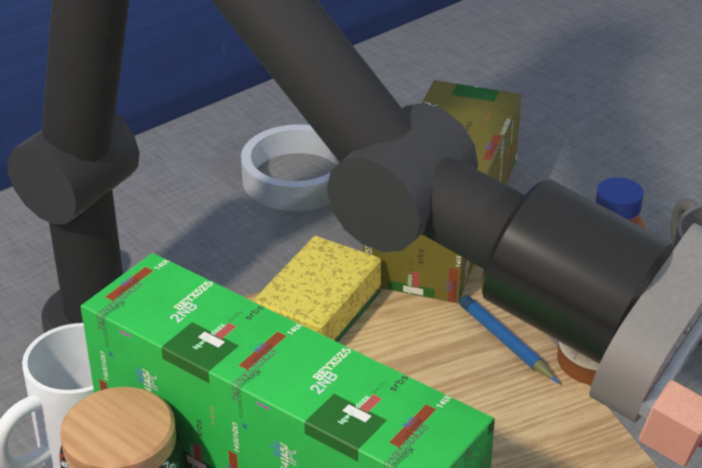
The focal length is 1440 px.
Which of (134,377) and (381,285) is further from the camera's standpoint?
(381,285)

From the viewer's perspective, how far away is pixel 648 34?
1398 mm

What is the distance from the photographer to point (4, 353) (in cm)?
103.4

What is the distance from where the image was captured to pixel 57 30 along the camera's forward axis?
851 mm

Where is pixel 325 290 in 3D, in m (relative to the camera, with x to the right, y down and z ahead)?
(-0.018, 0.041, 1.035)

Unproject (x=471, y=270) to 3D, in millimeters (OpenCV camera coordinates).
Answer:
(92, 28, 1104)

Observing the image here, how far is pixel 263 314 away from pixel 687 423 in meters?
0.248

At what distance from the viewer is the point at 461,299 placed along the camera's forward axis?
3.500 ft

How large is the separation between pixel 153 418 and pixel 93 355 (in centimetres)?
6.8

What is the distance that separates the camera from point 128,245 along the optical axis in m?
1.135

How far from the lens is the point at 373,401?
0.751 meters

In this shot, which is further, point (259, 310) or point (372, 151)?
point (259, 310)

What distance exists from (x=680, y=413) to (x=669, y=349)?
31 mm

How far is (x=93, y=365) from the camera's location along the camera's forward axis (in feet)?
2.754

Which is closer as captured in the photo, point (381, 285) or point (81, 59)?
point (81, 59)

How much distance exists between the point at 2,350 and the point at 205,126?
31.9 cm

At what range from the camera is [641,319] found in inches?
27.53

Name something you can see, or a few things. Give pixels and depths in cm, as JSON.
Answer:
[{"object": "pen", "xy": [505, 336], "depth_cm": 103.2}, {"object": "sponge", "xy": [325, 287], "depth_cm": 103.8}]
